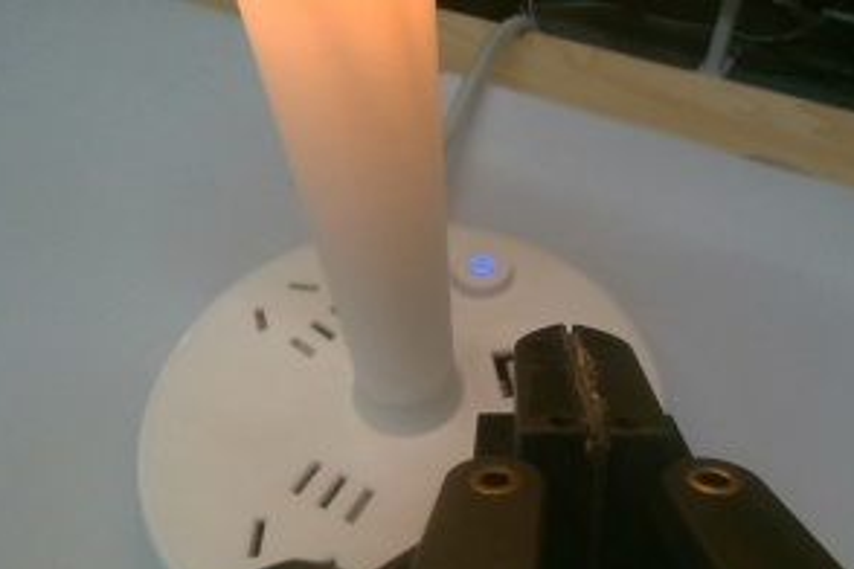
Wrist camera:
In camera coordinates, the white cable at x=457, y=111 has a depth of 0.264 m.
